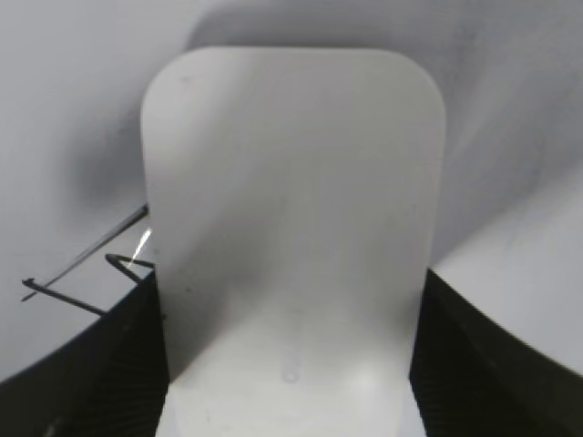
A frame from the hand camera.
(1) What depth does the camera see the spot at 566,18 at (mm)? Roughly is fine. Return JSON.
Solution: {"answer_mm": 118}
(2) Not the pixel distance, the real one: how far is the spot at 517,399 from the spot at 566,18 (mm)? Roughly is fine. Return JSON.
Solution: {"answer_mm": 100}
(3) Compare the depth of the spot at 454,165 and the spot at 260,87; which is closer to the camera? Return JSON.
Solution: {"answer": "spot at 260,87"}
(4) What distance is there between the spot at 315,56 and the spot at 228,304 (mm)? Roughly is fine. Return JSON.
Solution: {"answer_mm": 57}
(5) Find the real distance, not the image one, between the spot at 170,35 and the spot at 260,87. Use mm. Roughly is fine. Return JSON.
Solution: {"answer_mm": 48}
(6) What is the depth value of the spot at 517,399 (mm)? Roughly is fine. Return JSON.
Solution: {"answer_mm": 66}
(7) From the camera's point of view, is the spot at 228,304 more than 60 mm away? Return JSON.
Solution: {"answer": true}
